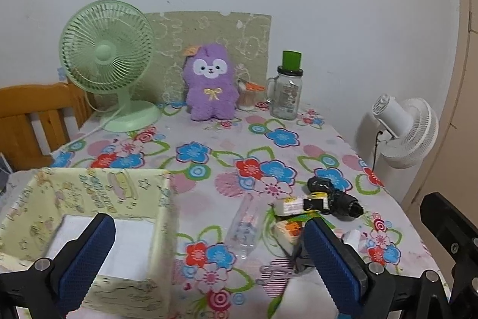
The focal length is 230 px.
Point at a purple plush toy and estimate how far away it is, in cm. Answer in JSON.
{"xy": [213, 93], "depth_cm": 58.5}
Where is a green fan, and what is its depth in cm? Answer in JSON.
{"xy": [106, 48], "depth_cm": 40.6}
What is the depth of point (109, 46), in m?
0.407
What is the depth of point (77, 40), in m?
0.397
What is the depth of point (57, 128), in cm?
70.1
